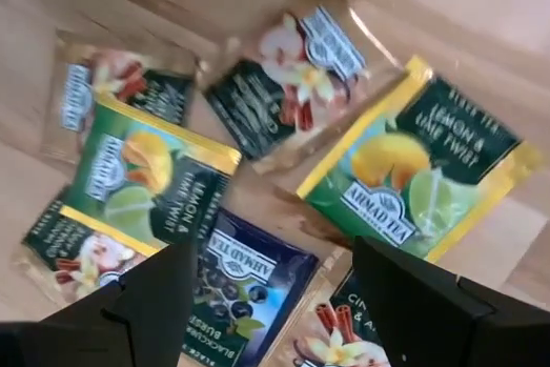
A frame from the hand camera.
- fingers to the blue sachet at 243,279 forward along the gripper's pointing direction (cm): 3.9
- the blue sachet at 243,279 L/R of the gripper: left
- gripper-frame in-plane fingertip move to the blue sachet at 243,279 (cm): 1.4 left, 4.0 down
